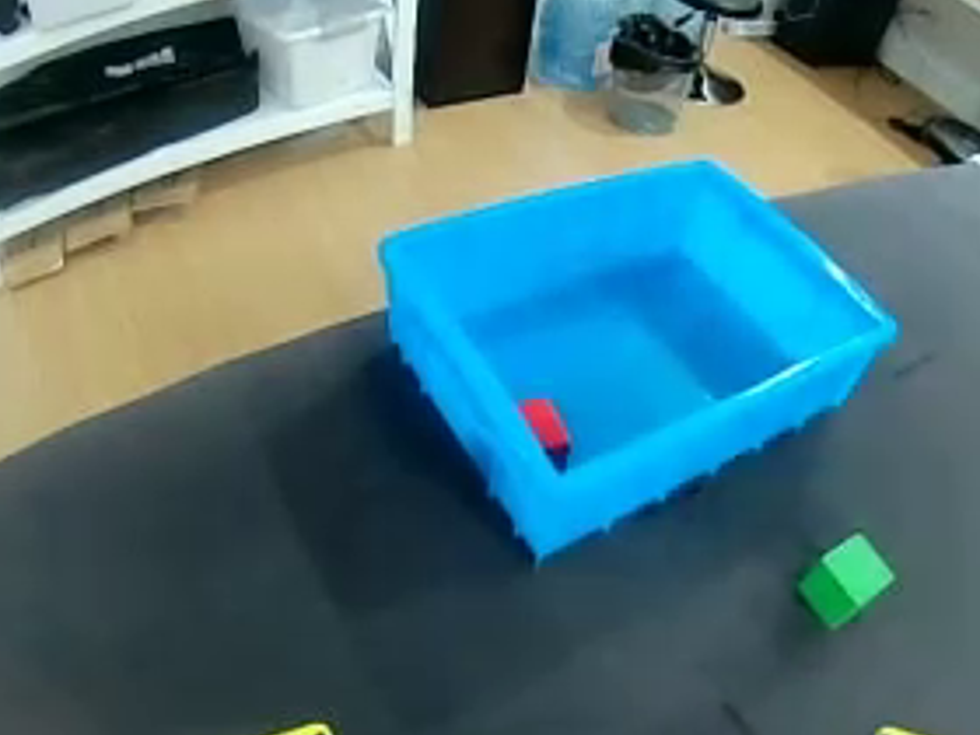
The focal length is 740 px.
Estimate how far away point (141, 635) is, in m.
0.28
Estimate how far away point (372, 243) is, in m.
1.51
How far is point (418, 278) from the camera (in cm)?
32.4
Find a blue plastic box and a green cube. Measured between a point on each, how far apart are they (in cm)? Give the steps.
Blue plastic box: pixel (656, 299), depth ≈ 44.7 cm
Green cube: pixel (852, 575), depth ≈ 32.7 cm
Offset in the image plane ≈ 17.6 cm
Depth offset = 44.7 − 32.7 = 12.0 cm
Straight-line distance = √(offset in the image plane² + depth offset²) = √(17.6² + 12.0²) = 21.3 cm
